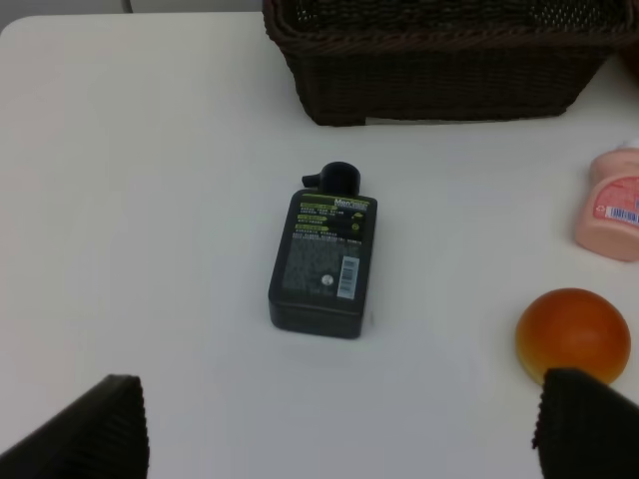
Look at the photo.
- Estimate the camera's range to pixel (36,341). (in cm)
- 39.1 centimetres
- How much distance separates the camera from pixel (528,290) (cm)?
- 42.7 centimetres
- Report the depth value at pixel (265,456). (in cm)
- 35.1 centimetres
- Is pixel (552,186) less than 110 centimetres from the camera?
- yes
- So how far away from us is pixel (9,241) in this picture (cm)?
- 43.9 centimetres
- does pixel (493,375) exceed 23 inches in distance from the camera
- no
